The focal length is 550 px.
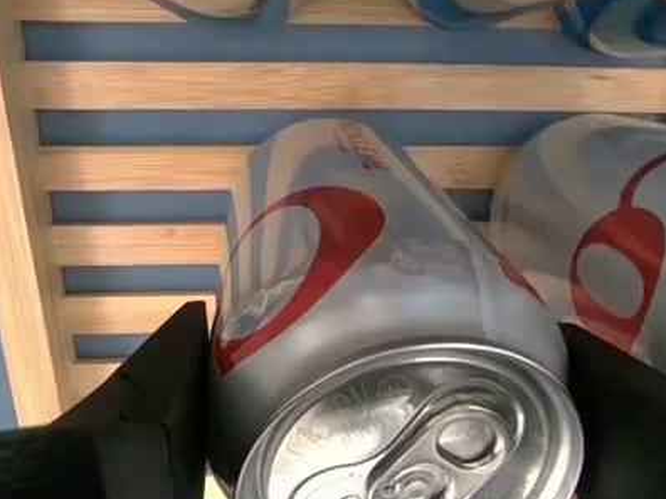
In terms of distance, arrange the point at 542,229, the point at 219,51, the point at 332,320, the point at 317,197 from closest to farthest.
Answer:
the point at 332,320 < the point at 317,197 < the point at 542,229 < the point at 219,51

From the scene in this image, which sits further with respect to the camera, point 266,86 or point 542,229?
point 266,86

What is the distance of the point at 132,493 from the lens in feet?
0.169

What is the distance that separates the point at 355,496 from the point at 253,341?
0.027 meters

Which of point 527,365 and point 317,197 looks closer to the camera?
point 527,365

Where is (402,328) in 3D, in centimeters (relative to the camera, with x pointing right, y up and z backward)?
(0.9, -1.0, -7.1)

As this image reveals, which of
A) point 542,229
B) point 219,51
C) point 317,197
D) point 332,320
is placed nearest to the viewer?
point 332,320

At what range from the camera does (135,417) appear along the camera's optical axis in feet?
0.208

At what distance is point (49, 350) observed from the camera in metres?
0.193

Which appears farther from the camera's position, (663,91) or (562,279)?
(663,91)

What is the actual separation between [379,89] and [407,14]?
24mm

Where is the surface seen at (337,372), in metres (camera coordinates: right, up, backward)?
(0.001, -0.016, -0.070)

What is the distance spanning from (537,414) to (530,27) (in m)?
0.138

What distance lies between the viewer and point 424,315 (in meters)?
0.072

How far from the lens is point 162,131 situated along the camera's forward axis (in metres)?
0.179

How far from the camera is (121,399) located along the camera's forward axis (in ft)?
0.220

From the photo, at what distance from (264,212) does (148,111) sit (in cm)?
8.9

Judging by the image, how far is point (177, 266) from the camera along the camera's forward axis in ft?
0.638

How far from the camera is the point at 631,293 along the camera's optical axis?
9.7 cm

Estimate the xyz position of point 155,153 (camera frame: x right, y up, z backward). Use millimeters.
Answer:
(-57, 31, -181)

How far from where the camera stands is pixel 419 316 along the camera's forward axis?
72 millimetres

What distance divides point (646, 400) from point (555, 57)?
139 mm
